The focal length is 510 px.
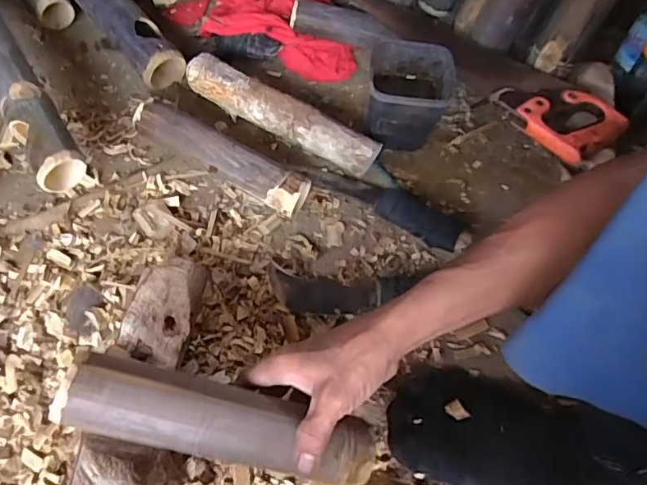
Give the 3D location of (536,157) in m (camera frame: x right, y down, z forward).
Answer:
(0.311, -0.132, 0.773)

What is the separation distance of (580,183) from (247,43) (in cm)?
56.9

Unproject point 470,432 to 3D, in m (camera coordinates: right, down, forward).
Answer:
(0.137, 0.177, 0.538)

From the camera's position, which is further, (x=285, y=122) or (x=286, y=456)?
(x=285, y=122)

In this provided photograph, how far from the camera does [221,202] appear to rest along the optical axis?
0.67 meters

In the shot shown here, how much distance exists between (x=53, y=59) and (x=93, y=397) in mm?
637

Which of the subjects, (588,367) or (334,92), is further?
(334,92)

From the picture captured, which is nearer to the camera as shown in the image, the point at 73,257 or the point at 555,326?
the point at 555,326

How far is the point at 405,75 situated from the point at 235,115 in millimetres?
259

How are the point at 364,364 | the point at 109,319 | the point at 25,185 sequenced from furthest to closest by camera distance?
the point at 25,185, the point at 109,319, the point at 364,364

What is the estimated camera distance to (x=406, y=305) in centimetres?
44.4

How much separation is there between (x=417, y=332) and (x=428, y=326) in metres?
0.01

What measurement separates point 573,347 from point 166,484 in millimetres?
358

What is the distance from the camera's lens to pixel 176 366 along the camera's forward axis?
1.701 feet

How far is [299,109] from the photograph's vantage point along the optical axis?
696 millimetres

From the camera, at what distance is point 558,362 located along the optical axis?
390mm

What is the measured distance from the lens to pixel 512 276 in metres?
0.44

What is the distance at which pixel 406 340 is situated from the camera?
446 mm

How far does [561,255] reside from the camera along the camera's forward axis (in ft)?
1.40

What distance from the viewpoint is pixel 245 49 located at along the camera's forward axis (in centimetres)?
79.3

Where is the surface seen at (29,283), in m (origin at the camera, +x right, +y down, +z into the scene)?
(-0.350, 0.047, 0.581)

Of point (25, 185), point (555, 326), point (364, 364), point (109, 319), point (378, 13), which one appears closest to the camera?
point (555, 326)

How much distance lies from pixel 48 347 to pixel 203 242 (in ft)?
0.68
